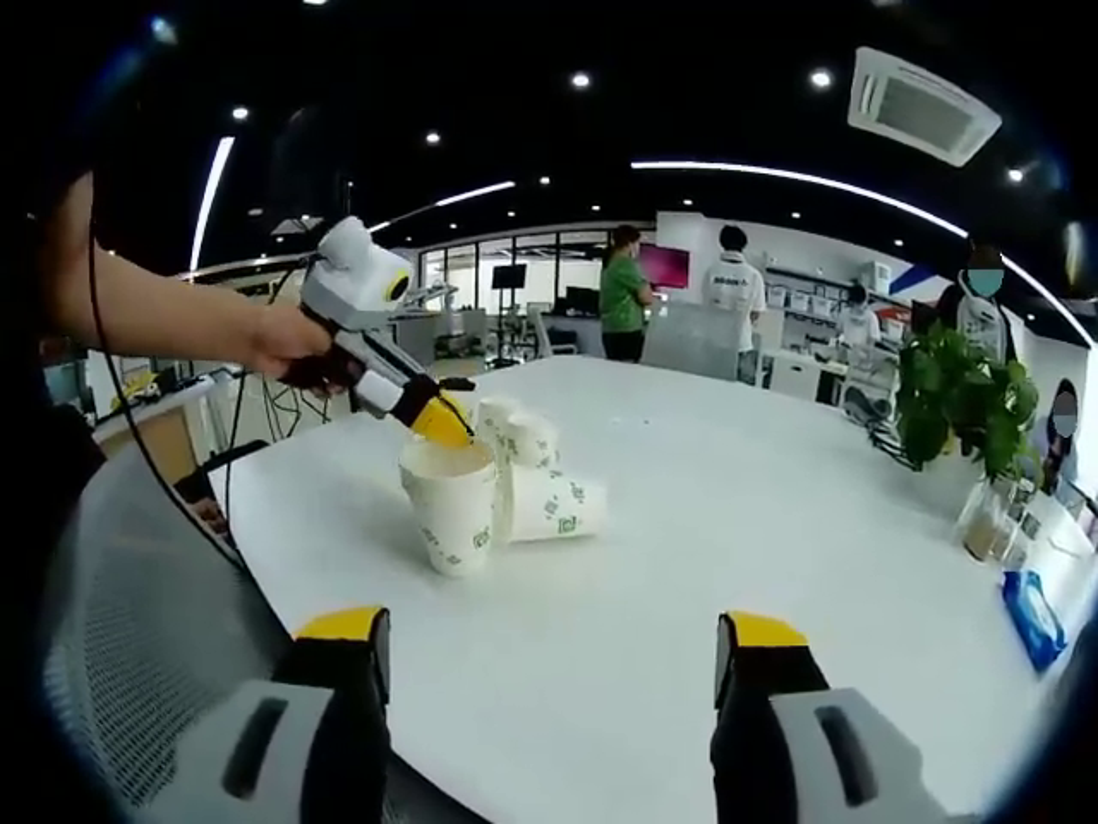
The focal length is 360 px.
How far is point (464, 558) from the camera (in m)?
0.26
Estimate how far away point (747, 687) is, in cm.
5.9
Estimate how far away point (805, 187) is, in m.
2.60
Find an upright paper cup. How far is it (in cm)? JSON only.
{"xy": [450, 502], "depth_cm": 23.5}
